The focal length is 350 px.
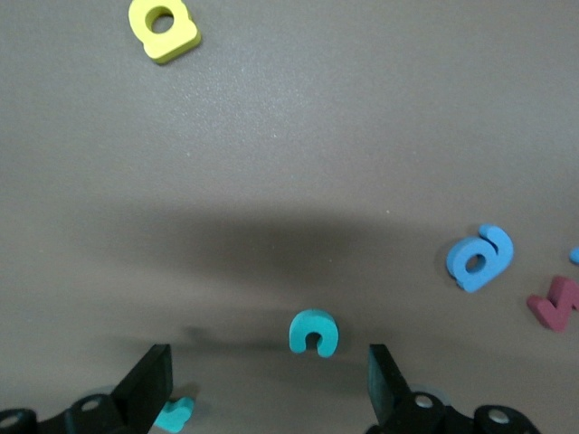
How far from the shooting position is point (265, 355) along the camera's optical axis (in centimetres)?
18.3

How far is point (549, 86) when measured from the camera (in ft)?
0.554

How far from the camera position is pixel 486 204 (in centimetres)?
17.7

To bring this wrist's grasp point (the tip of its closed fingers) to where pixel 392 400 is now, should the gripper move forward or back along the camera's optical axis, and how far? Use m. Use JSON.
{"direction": "back", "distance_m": 0.050}

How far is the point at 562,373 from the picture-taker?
197mm

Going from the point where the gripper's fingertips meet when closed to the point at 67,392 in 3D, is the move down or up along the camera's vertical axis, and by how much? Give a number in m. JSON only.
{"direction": "down", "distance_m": 0.026}

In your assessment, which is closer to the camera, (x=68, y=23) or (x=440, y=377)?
(x=68, y=23)

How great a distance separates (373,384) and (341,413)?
6.7 cm

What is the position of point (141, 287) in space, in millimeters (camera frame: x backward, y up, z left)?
(-172, -33, 74)

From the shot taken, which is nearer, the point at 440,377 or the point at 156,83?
the point at 156,83

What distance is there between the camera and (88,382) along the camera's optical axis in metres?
0.178

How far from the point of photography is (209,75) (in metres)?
0.158

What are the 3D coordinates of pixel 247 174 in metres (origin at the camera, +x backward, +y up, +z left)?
(-0.167, 0.022, 0.021)

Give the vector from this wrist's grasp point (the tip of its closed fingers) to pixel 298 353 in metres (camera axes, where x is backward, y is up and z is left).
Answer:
(-0.015, -0.005, -0.013)

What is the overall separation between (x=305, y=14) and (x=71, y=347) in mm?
197

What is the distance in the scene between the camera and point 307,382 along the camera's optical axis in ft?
0.614

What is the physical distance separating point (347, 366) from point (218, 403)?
0.072 meters

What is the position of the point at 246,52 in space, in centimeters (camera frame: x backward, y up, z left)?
(-15.8, 7.6, 2.1)

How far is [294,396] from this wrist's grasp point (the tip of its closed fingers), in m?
0.042

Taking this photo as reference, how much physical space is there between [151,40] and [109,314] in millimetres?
130

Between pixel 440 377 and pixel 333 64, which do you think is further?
pixel 440 377

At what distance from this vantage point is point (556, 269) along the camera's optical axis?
186 mm

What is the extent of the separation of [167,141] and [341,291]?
11.2 cm

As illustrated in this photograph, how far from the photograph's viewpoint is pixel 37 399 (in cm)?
17.8

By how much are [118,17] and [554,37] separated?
0.200 metres
